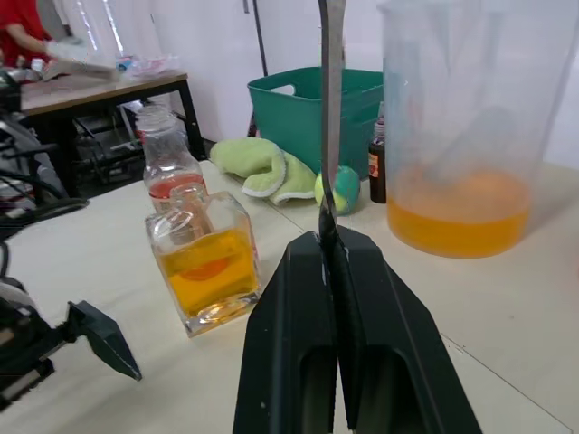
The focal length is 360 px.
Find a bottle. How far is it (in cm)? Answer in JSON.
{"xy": [202, 240], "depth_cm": 30.9}
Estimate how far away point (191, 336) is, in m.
0.343
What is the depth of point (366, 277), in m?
0.069
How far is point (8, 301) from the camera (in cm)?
21.9
